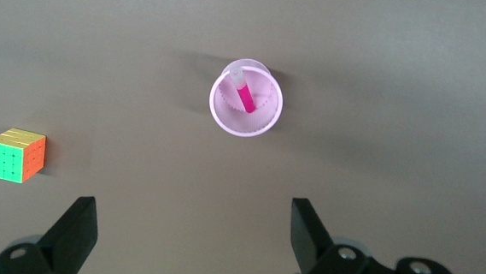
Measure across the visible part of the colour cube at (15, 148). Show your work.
Actual size ~ 8.6 cm
Edges: (12, 181), (18, 128)
Size in pixels = sqrt((18 - 12)**2 + (181 - 128)**2) = 53 px
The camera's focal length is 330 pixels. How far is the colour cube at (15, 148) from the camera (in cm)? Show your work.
Depth = focal length * actual size / size in pixels = 330 * 8.6 / 53 = 53.5 cm
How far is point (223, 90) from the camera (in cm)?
50.3
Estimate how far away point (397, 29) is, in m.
0.464
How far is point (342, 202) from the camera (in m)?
0.532
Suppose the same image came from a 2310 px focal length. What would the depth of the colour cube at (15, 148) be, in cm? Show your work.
Depth = focal length * actual size / size in pixels = 2310 * 8.6 / 53 = 374.8 cm
